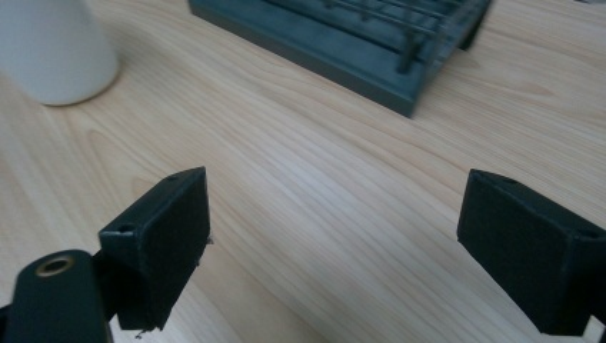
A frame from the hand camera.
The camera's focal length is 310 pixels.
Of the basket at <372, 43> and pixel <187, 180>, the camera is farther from the basket at <372, 43>.
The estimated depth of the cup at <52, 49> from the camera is 190 millimetres.
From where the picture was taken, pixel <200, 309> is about 135 millimetres away.
